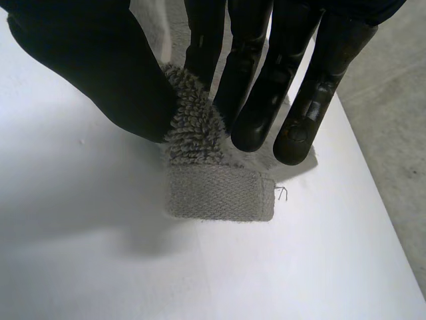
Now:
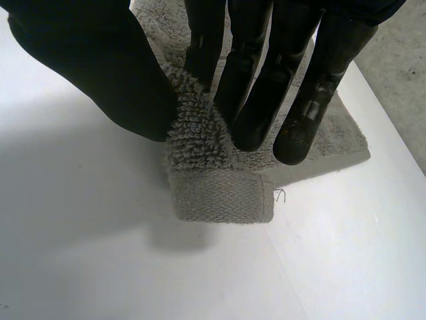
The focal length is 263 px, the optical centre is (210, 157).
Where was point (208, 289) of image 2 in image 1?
out of view
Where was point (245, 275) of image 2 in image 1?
out of view
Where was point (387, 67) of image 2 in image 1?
[390, 159]
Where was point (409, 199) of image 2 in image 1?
[393, 308]
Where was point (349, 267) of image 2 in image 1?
out of view
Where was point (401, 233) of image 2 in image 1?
out of view
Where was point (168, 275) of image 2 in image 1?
out of view
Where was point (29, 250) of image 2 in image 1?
out of view
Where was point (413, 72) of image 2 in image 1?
[414, 171]
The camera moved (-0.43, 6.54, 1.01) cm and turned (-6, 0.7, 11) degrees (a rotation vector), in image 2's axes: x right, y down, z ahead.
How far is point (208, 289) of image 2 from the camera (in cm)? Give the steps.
In image 1: out of view, so can't triangulate
Depth by eye ≈ 13.8 cm
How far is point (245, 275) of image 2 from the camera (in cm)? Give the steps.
In image 1: out of view, so can't triangulate
Depth by eye ≈ 15.6 cm
